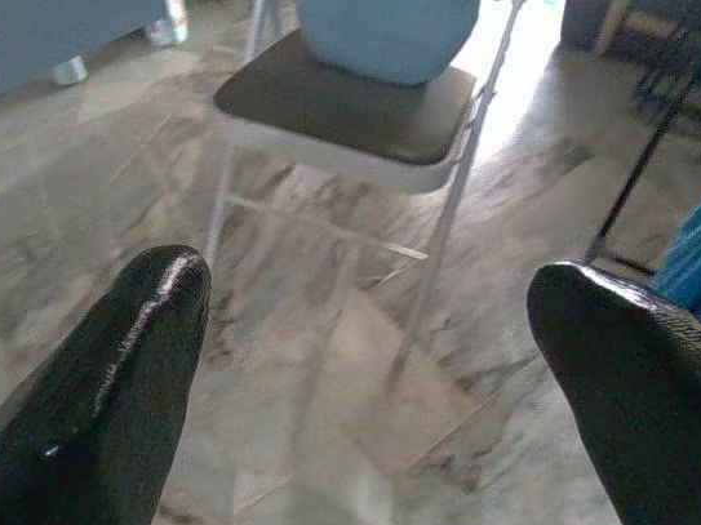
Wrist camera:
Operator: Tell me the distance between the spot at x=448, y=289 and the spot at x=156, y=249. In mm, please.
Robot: Estimated: 1015 mm.
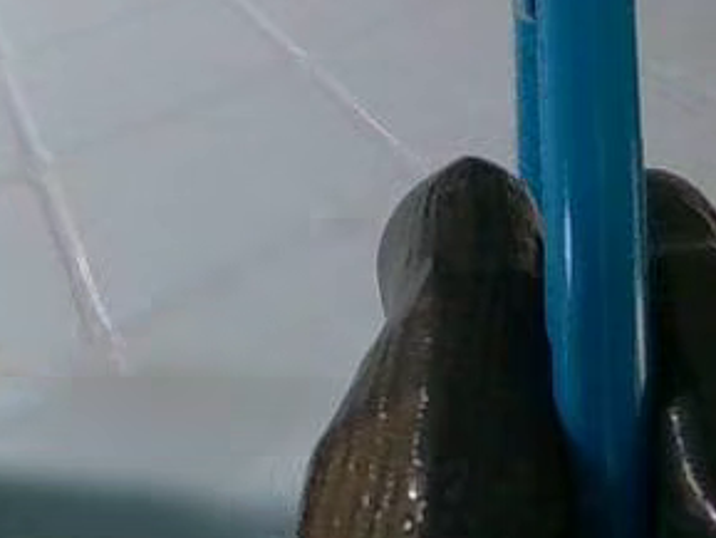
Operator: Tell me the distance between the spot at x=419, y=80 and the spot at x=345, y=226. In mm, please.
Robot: Estimated: 98 mm.
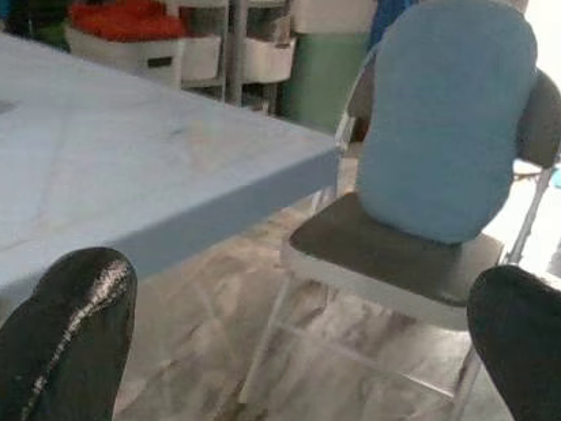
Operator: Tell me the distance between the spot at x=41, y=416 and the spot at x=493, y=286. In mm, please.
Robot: Estimated: 74 mm.
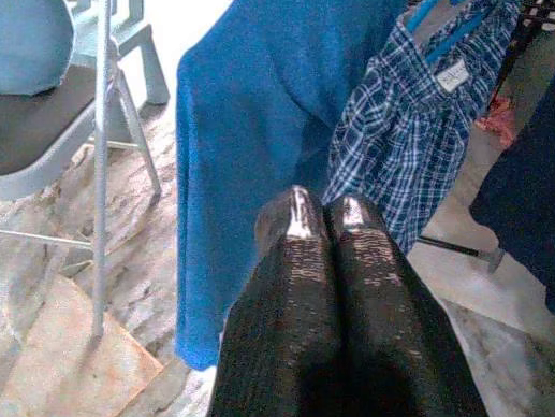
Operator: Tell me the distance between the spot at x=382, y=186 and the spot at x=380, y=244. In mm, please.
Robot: Estimated: 352 mm.
